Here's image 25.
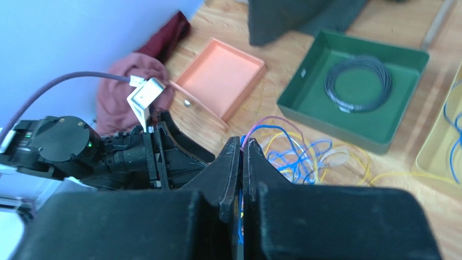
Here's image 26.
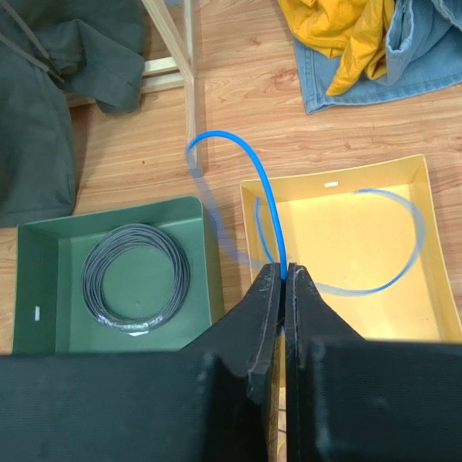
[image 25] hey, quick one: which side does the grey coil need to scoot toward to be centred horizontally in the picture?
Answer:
Left.
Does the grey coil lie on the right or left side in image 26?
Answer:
Left.
